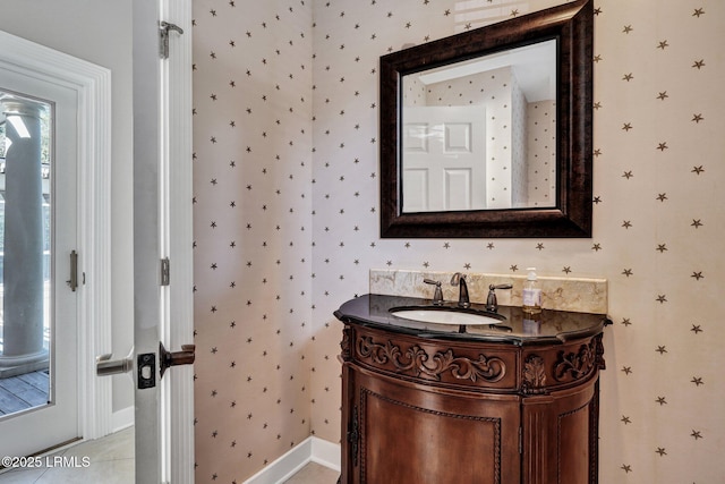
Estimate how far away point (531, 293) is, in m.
1.302
